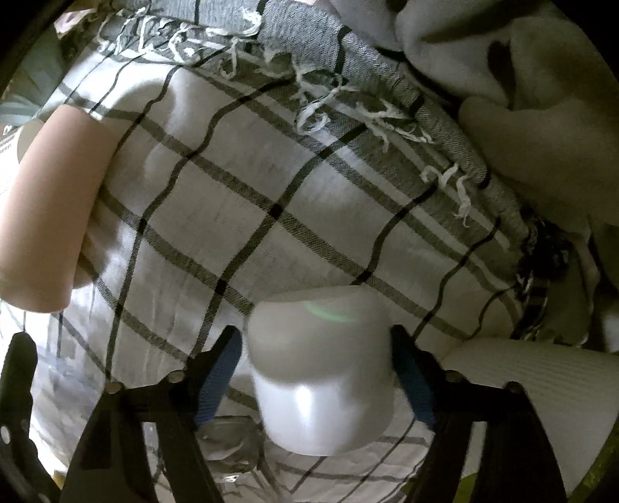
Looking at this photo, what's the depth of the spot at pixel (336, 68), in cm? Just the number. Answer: 10.5
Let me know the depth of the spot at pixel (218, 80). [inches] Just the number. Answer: 4.4
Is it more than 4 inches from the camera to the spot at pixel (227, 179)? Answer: yep
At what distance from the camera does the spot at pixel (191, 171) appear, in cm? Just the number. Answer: 11.8
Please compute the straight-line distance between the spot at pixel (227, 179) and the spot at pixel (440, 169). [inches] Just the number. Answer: 5.4
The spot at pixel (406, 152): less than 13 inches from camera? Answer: yep
